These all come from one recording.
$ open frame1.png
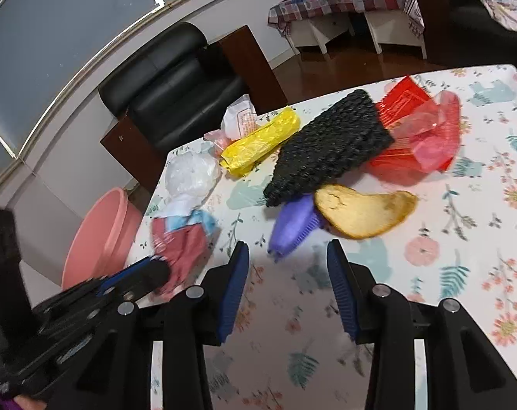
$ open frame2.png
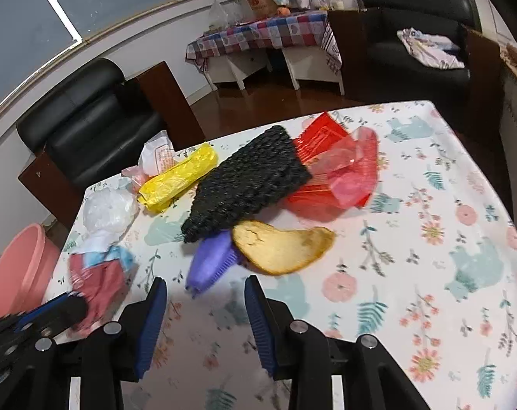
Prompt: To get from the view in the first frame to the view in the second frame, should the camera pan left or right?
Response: Right

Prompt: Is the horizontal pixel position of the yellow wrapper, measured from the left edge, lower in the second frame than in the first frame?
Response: Yes

